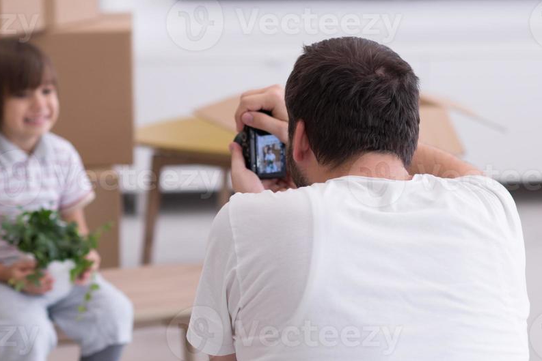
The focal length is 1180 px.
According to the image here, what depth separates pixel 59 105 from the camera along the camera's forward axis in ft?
9.83

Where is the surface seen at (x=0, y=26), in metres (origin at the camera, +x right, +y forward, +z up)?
(-0.66, 2.87, 0.37)

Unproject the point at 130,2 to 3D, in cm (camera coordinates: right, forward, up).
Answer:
(-54, 456, 69)

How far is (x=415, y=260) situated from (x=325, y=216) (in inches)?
4.5

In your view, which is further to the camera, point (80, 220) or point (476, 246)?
point (80, 220)

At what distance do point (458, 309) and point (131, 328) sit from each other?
4.11 feet

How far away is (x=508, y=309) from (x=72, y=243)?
122 cm

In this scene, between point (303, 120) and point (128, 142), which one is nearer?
point (303, 120)

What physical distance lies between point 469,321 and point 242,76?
3.08 metres

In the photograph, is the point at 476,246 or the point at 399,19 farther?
the point at 399,19

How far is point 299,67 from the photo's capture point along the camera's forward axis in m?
1.45

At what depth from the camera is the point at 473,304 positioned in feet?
4.42

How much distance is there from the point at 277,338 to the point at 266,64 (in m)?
3.09

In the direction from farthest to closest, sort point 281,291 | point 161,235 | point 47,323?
1. point 161,235
2. point 47,323
3. point 281,291

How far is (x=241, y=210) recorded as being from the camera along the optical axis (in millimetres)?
1348

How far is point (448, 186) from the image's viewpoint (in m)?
1.42

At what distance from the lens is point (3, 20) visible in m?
2.86

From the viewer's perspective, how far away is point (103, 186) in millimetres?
3039

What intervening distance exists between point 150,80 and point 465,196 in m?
3.01

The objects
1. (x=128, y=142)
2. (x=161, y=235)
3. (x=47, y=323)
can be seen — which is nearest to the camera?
(x=47, y=323)

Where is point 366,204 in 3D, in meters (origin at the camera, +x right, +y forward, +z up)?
(0.11, 1.36, -0.03)

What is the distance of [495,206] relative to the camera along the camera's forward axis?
1404mm

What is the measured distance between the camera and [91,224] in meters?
3.08
